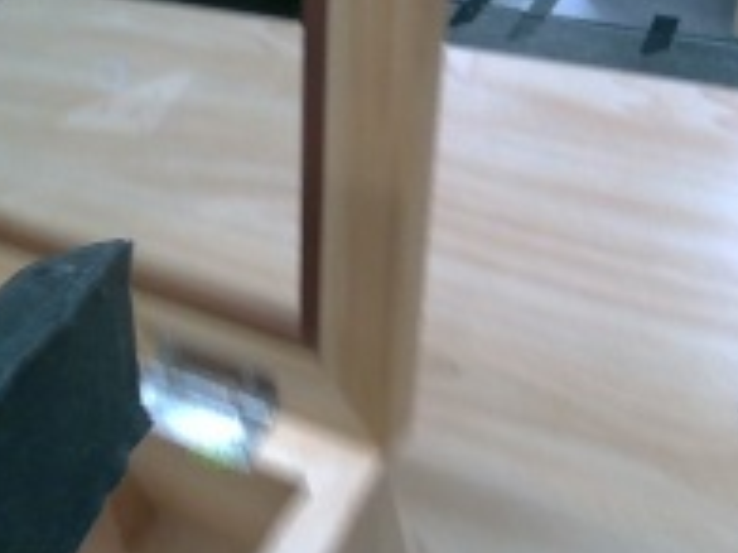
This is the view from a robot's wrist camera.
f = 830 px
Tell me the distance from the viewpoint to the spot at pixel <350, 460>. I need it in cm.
It's roughly 18.0 cm from the lens.
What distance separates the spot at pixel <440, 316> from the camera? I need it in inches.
11.7 in or so.
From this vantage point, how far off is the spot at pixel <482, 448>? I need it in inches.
Somewhere near 10.1 in.
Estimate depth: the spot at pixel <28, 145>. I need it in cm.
Estimated at 25.0 cm.
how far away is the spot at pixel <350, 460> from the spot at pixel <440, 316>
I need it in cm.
They're about 12.3 cm apart.
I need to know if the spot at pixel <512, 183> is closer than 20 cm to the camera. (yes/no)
No
